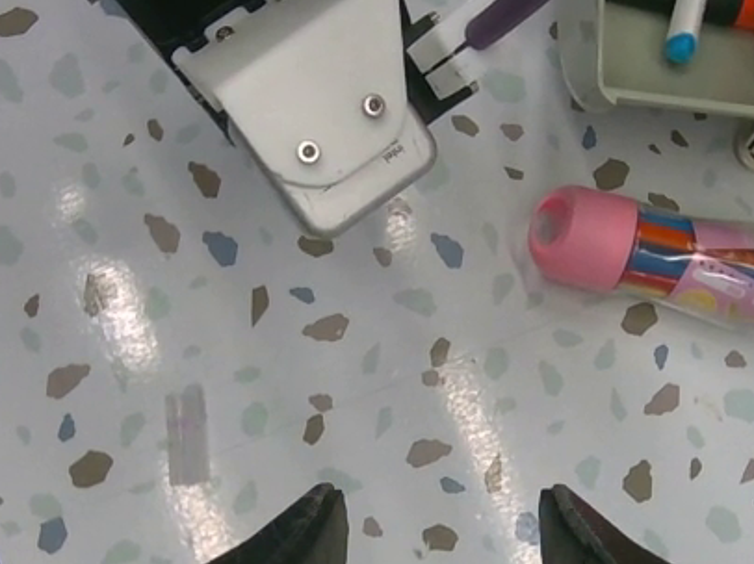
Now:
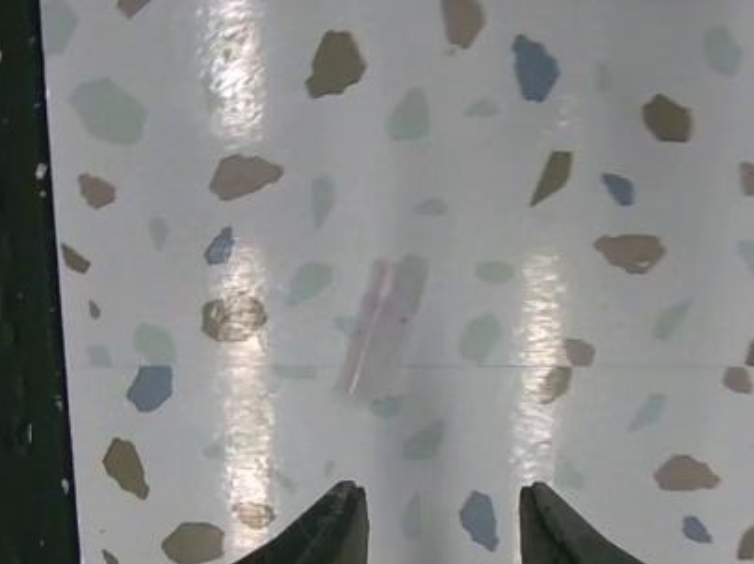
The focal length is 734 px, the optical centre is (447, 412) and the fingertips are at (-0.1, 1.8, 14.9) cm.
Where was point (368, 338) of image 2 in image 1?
[180, 447]
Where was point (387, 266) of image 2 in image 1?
[175, 397]
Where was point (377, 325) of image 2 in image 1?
[183, 436]
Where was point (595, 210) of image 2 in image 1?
[294, 313]
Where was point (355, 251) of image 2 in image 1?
[153, 397]
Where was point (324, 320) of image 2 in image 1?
[150, 447]
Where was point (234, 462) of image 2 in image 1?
[124, 563]
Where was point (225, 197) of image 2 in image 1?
[59, 396]
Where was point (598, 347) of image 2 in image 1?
[333, 394]
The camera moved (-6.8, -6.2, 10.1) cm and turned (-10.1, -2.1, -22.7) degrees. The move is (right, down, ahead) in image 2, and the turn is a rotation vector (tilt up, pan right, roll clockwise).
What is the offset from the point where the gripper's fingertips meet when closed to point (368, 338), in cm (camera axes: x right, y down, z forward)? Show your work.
In image 1: (180, 447)
Lens distortion: small
Corrected for the turn = (180, 447) rotated by (10.1, 2.1, 22.7) degrees = (237, 219)
Disparity in x = 237 - 368 = -131 px
Pixels from centre = 237 - 447 = -210 px
Depth = (focal length * move right - pixels from centre * move ahead) / disparity = (734 * (-6.8) - (-210) * 10.1) / (-131) = (-4991.2 - (-2121)) / (-131) = -2870.2 / (-131) = 21.9 cm
Right of the camera = (x - centre x) * depth / focal length = (368 - 447) * 21.9 / 734 = -2.4 cm
Down from the camera = (y - centre y) * depth / focal length = (338 - 412) * 21.9 / 734 = -2.2 cm
Offset = (right, down, depth) - fingertips = (-2.4, -2.2, 21.9) - (-0.1, 1.8, 14.9) = (-2.3, -4.0, 7.0) cm
Would closing now pinch that exact spot? no
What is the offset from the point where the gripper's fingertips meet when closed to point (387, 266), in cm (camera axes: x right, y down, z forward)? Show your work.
In image 1: (175, 397)
Lens distortion: small
Corrected for the turn = (175, 397) rotated by (10.1, 2.1, 22.7) degrees = (249, 168)
Disparity in x = 249 - 387 = -138 px
Pixels from centre = 249 - 447 = -198 px
Depth = (focal length * move right - pixels from centre * move ahead) / disparity = (734 * (-6.8) - (-198) * 10.1) / (-138) = (-4991.2 - (-1999.8)) / (-138) = -2991.4 / (-138) = 21.7 cm
Right of the camera = (x - centre x) * depth / focal length = (387 - 447) * 21.7 / 734 = -1.8 cm
Down from the camera = (y - centre y) * depth / focal length = (266 - 412) * 21.7 / 734 = -4.3 cm
Offset = (right, down, depth) - fingertips = (-1.8, -4.3, 21.7) - (-0.1, 1.8, 14.9) = (-1.7, -6.1, 6.8) cm
Would closing now pinch that exact spot? no
